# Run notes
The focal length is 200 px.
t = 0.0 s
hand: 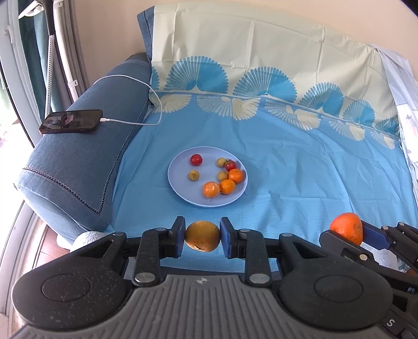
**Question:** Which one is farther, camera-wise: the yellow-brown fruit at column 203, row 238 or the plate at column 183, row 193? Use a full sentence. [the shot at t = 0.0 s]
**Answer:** Of the yellow-brown fruit at column 203, row 238 and the plate at column 183, row 193, the more distant from the viewpoint is the plate.

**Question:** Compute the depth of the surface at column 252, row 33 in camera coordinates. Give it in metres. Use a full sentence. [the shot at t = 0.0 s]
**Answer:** In camera coordinates, the surface at column 252, row 33 has a depth of 0.591 m.

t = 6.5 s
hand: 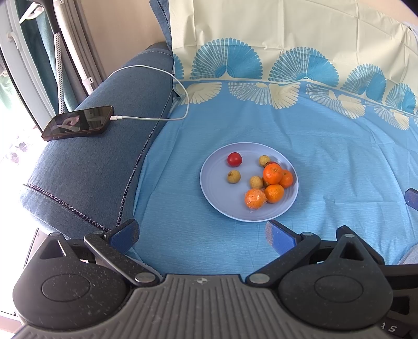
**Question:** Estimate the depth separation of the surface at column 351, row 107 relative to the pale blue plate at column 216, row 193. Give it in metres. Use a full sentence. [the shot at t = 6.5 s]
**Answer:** The surface at column 351, row 107 is more remote from the camera than the pale blue plate at column 216, row 193 by 0.145 m.

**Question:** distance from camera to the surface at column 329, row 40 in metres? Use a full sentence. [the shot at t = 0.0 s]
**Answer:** From where the picture was taken, the surface at column 329, row 40 is about 0.559 m away.

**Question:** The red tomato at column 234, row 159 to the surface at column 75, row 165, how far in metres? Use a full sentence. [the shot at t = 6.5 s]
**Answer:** distance from the red tomato at column 234, row 159 to the surface at column 75, row 165 is roughly 0.304 m

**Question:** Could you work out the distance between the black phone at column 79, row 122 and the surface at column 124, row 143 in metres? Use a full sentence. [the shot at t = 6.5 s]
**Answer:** The black phone at column 79, row 122 and the surface at column 124, row 143 are 0.103 m apart.

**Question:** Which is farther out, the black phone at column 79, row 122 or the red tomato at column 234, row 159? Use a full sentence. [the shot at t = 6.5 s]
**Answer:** Of the pair the black phone at column 79, row 122 and the red tomato at column 234, row 159, the one farther out is the red tomato.

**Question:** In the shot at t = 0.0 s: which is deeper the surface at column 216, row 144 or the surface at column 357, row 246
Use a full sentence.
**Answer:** Comparing the surface at column 216, row 144 with the surface at column 357, row 246, the object at greater depth is the surface at column 216, row 144.

